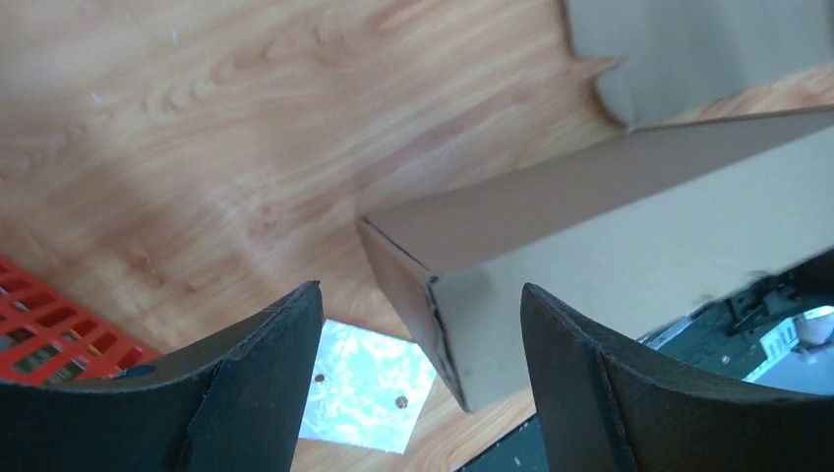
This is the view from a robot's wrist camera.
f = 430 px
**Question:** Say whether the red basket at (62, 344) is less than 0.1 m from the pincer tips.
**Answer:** No

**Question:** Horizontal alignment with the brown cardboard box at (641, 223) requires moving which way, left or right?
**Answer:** The brown cardboard box at (641, 223)? right.

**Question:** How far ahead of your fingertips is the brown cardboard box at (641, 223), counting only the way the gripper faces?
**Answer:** 41 mm from the fingertips.

